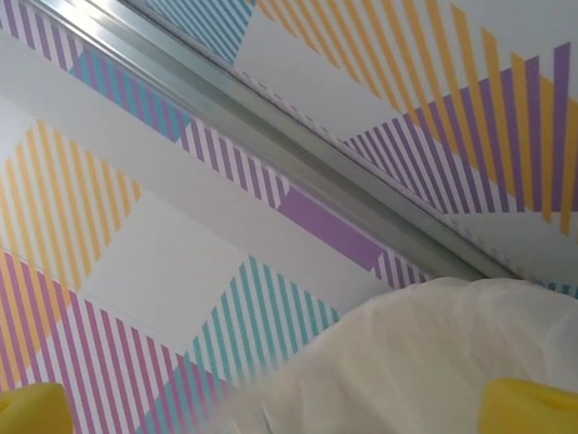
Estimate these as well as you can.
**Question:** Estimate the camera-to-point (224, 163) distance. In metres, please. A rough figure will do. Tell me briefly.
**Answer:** 0.36 m from the camera.

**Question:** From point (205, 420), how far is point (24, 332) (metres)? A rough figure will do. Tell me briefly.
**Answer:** It's about 0.14 m.

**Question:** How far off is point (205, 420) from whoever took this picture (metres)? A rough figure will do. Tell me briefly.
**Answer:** That's 0.36 m.

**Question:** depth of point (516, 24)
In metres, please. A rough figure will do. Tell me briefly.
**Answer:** Somewhere near 0.15 m.

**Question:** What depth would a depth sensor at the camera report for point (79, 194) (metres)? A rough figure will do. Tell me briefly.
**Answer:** It's roughly 0.34 m from the lens.

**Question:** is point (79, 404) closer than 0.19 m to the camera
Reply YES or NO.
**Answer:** NO

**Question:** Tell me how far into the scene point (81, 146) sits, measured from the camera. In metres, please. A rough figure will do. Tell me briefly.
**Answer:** Estimated at 0.34 m.

